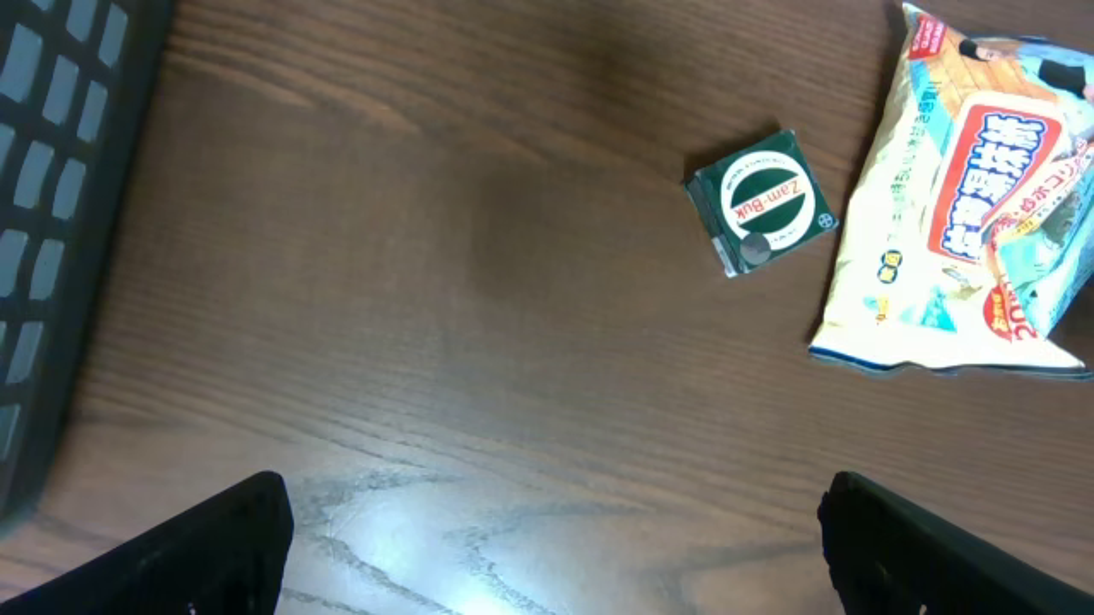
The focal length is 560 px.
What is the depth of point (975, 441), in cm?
34.1
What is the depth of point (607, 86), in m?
0.324
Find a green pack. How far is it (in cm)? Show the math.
Location: (754, 193)
Edge pixels: (707, 229), (813, 176)
Size in the image = sqrt((813 - 707)^2 + (229 - 176)^2) = 119 px
True size: about 6.6 cm
Distance from the camera = focal length * true size / size in the image = 560 * 6.6 / 119 = 31.1 cm
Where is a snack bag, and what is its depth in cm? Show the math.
Location: (966, 253)
Edge pixels: (947, 368), (1034, 40)
Size in the image = sqrt((1034 - 947)^2 + (368 - 40)^2) = 339 px
True size: about 18.3 cm
Distance from the camera = focal length * true size / size in the image = 560 * 18.3 / 339 = 30.2 cm
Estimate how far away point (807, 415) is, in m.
0.328
